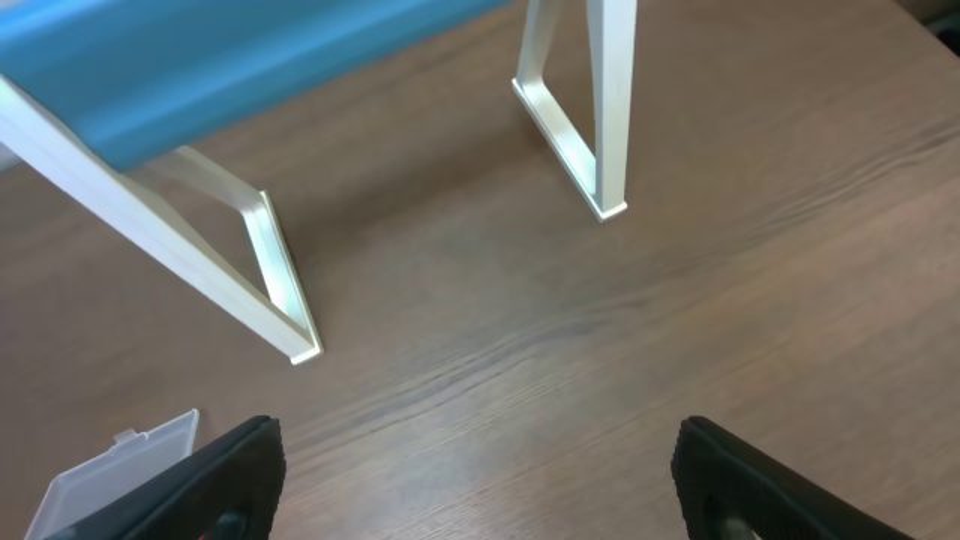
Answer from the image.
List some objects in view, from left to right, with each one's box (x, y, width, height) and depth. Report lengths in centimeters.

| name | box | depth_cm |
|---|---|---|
| blue bench with white legs | [0, 0, 636, 363] | 20.7 |
| clear plastic container | [26, 410, 172, 130] | 39.4 |

